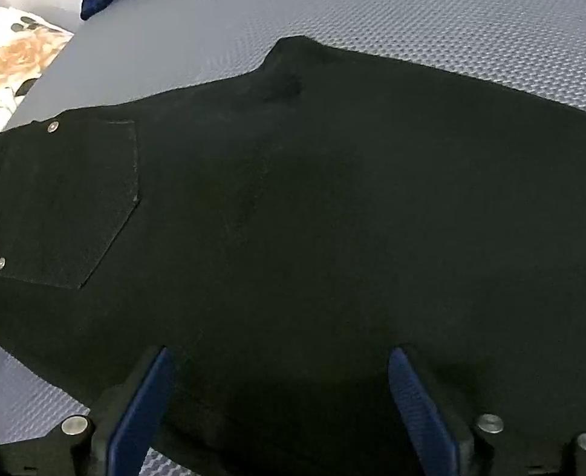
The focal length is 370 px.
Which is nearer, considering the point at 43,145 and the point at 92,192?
the point at 92,192

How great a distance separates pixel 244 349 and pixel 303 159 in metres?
0.088

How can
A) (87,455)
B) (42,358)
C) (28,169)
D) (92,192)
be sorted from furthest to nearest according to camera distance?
(28,169) → (92,192) → (42,358) → (87,455)

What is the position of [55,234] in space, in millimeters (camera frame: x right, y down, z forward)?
(-146, -3, 197)

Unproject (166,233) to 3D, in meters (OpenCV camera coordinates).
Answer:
(-0.062, -0.003, 0.176)

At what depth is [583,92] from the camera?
15.6 centimetres

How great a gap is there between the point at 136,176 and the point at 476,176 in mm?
171

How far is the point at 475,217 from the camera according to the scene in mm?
136

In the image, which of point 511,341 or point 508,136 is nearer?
point 511,341

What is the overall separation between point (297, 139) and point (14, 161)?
234mm

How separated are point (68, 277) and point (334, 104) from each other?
0.171 meters

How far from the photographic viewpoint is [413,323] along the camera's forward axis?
12.8 cm

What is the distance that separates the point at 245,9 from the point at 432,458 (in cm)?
34.4

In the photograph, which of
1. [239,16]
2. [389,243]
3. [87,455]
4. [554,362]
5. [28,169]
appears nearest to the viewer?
[87,455]

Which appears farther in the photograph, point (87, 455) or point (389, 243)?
point (389, 243)

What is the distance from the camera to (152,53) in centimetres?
30.8

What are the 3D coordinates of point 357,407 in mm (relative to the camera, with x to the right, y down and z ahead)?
(23, 60, 121)

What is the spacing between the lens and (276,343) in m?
0.140

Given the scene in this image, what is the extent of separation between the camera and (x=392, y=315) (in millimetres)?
132

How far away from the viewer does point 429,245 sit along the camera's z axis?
138 millimetres

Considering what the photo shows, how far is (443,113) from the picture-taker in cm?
15.8

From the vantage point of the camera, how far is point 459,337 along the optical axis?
121 millimetres

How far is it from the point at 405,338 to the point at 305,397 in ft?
0.138
